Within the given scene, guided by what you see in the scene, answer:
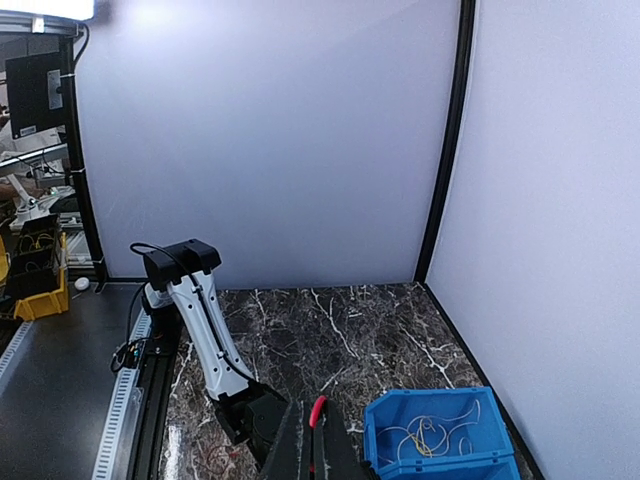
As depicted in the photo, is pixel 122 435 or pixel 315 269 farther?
pixel 315 269

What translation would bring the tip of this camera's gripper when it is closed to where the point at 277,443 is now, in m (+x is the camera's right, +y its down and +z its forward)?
(-0.008, -0.005, -0.024)

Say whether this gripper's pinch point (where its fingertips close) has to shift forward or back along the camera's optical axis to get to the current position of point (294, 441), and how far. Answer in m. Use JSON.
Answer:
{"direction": "back", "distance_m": 0.023}

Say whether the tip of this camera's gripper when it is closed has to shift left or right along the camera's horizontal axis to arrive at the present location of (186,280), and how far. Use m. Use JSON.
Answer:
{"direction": "left", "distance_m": 0.171}

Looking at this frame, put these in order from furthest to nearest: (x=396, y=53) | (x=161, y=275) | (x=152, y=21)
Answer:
1. (x=396, y=53)
2. (x=152, y=21)
3. (x=161, y=275)

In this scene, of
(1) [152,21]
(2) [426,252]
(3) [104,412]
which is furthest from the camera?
(2) [426,252]

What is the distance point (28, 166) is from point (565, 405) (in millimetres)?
1494

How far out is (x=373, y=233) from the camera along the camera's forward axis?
1.004 meters

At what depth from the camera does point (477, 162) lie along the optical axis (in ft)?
2.582

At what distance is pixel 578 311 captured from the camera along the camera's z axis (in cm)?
47.3

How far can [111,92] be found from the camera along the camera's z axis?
70.2 centimetres

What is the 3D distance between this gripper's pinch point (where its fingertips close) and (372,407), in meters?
0.547

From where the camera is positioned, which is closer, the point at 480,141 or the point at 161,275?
the point at 161,275

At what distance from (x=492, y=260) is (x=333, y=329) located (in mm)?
431

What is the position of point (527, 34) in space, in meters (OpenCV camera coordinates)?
(0.459, -0.437, 0.533)

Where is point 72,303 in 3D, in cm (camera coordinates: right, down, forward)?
(-69.2, 18.2, 82.2)

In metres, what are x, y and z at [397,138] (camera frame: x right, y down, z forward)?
(0.234, -0.275, 0.875)

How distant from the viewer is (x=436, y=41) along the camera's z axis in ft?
2.468

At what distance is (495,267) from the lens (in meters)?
0.727

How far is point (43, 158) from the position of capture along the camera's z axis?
0.819m

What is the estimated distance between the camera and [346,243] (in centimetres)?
100.4

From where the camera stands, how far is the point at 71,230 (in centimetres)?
115.6

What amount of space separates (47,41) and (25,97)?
171 mm

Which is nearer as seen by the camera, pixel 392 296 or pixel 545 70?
pixel 545 70

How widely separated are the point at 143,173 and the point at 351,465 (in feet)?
2.979

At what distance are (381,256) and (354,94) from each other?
1.623ft

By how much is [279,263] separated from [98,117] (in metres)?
0.653
